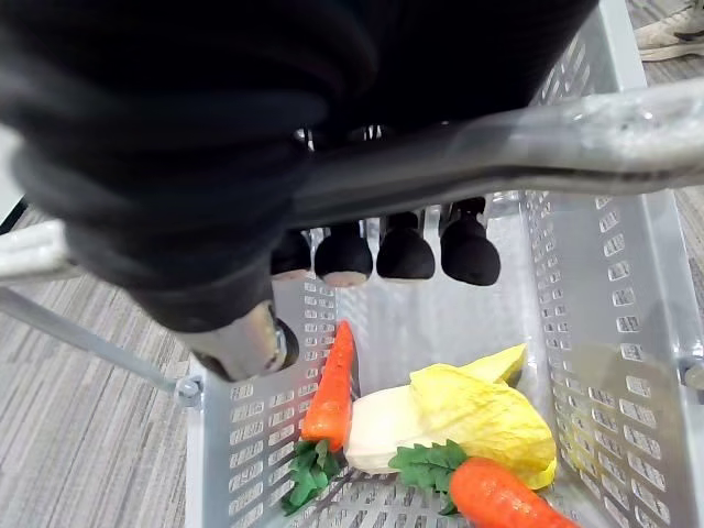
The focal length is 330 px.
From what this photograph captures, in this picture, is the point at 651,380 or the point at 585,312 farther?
the point at 585,312

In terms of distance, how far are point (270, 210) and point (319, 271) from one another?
0.189 feet

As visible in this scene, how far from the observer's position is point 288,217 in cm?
6.4

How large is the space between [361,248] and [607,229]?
12.5 centimetres

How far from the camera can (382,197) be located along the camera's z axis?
0.06 meters

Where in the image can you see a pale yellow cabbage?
(472, 413)

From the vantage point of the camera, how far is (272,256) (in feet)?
0.34

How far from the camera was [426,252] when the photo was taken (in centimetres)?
11.7

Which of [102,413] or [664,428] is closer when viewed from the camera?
[664,428]

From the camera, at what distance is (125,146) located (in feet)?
0.14

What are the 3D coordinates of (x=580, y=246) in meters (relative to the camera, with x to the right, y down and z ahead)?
(0.131, -0.017, 0.183)

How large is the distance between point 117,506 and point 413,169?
3.462 feet

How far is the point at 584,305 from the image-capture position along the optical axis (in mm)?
184

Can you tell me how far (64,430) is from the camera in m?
0.93

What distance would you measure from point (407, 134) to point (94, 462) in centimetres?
114.0

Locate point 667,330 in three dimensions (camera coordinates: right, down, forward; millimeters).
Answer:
(115, 19, 116)

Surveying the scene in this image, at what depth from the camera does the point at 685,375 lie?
11.1 centimetres

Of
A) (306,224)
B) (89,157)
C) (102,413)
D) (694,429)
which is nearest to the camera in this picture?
(89,157)
